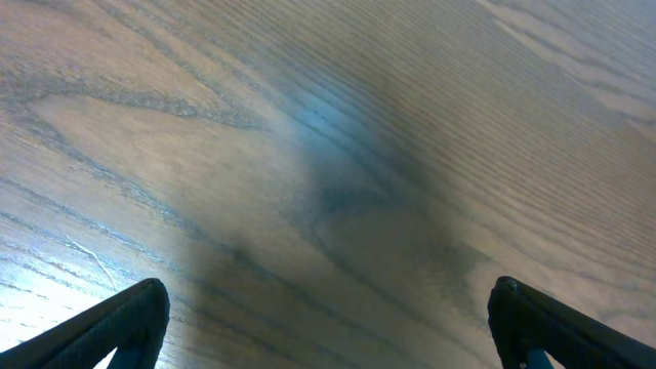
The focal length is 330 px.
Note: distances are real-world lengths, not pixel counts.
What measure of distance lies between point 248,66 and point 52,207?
113 mm

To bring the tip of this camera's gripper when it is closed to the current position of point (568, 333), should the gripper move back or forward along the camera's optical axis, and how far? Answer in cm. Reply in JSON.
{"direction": "back", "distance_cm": 3.0}

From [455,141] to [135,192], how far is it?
0.617 feet

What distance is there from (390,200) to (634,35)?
33.6cm

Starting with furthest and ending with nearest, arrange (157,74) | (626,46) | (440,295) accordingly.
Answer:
1. (626,46)
2. (440,295)
3. (157,74)

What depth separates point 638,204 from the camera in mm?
268

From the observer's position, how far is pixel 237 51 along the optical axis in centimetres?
18.2

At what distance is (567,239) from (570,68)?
0.490 ft

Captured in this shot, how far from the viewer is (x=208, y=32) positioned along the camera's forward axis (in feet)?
0.59

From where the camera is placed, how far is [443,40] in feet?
0.78

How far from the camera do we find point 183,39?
173mm

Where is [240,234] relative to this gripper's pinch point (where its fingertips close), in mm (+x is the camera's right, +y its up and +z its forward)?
(-41, 10, 67)

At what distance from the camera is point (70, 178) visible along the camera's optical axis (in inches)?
5.63

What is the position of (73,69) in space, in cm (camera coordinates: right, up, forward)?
(-11.7, 5.3, 15.3)

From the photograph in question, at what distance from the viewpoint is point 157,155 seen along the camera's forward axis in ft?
0.52

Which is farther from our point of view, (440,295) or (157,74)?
(440,295)

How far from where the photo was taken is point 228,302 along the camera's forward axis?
0.503ft

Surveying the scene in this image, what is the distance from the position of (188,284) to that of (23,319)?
0.06m

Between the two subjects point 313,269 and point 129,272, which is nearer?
point 129,272

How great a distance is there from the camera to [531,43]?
269mm

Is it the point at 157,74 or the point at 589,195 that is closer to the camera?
the point at 157,74

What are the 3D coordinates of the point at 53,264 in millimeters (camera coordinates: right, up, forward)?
(-111, -34, 135)

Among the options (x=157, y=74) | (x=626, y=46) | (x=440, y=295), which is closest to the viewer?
(x=157, y=74)

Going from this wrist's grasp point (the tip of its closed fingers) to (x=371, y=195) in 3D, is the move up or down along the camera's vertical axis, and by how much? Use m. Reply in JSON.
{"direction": "up", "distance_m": 0.028}

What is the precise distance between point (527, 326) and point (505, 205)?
165mm

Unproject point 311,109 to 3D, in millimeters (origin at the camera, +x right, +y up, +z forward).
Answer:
(-8, 42, 189)

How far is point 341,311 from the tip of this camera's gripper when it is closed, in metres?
0.08
